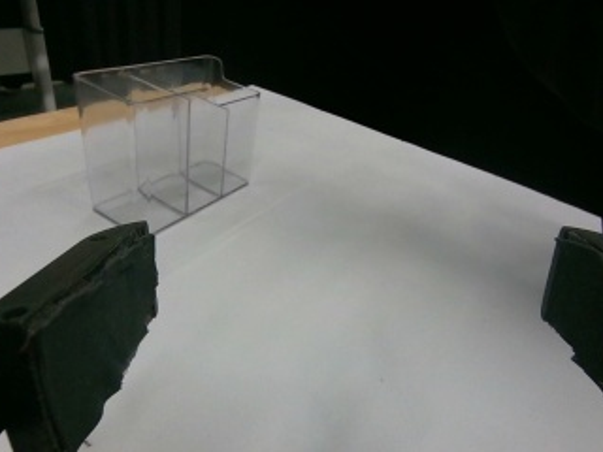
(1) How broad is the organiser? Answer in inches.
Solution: 5.1
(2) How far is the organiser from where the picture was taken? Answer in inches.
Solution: 10.3
